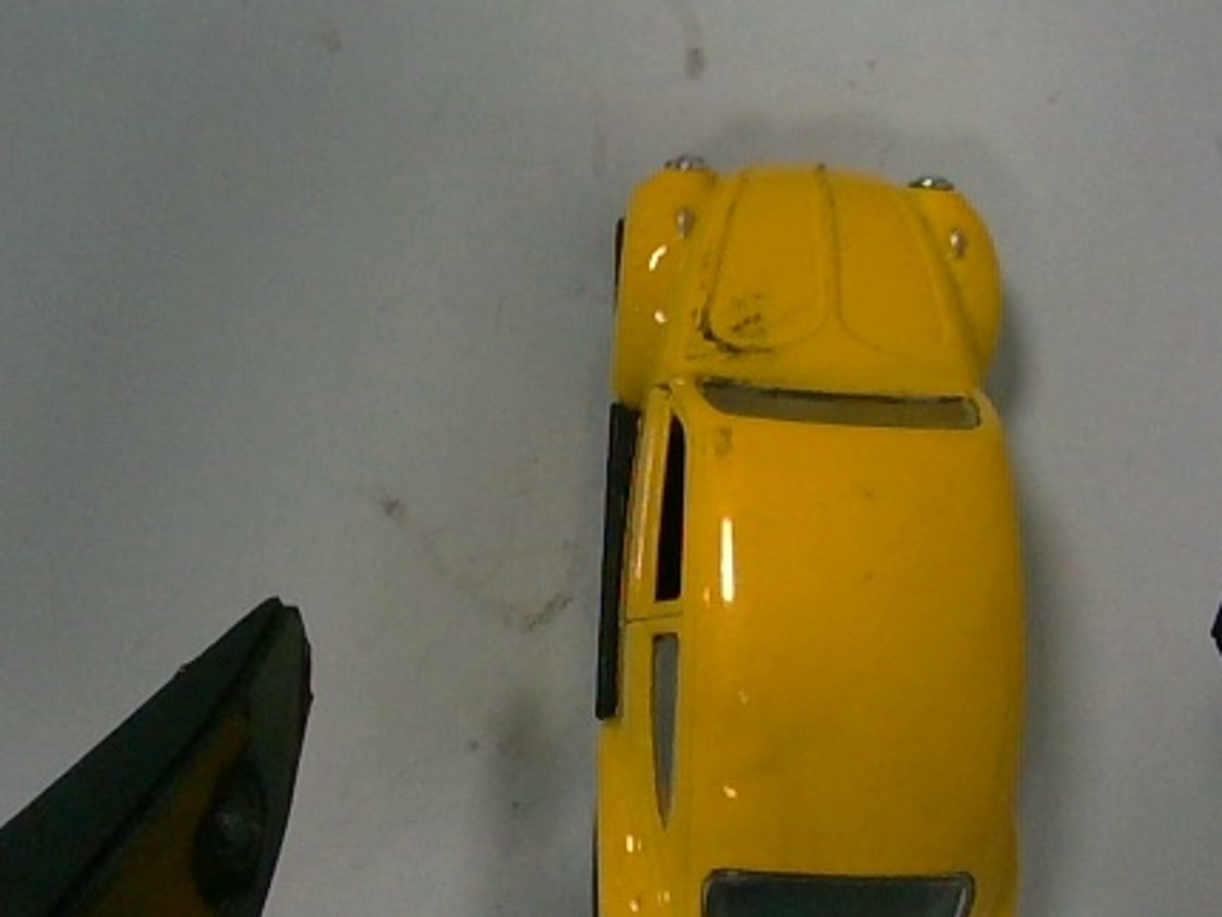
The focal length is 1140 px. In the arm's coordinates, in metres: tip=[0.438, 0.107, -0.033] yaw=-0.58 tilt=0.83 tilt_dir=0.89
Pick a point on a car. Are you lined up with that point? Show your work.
Car: pixel (810, 602)
Spot straight below the gripper: (702, 614)
Gap right in the image ≈ 0.010 m
Gap up in the image ≈ 0.002 m
Image right, in the arm's axes = (cos(yaw), sin(yaw)) = (cos(-0.58), sin(-0.58)) = (0.836, -0.548)
Image up, in the arm's axes = (-sin(yaw), cos(yaw)) = (0.548, 0.836)
Move = gap right × image right + gap up × image up = 0.010 × (0.836, -0.548) + 0.002 × (0.548, 0.836) = (0.009, -0.004) m
Target = tip + move = (0.438, 0.107) + (0.009, -0.004) = (0.447, 0.103) m
Distance to move = √(0.009² + (-0.004)²) = 0.010 m
Lined up (within 0.02 m)? 0.010 < 0.02, so yes
